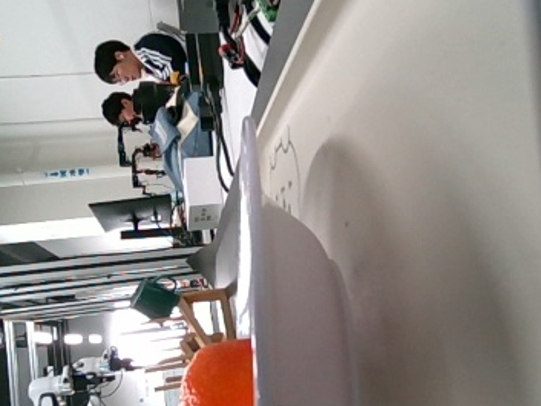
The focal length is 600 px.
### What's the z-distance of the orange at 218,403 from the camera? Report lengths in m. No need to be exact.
It's 0.17 meters away.

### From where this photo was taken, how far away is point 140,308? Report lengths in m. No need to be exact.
It's 1.06 meters away.

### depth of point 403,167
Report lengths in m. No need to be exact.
Maybe 0.18 meters.

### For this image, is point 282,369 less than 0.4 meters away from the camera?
Yep

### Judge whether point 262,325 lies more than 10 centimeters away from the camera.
Yep

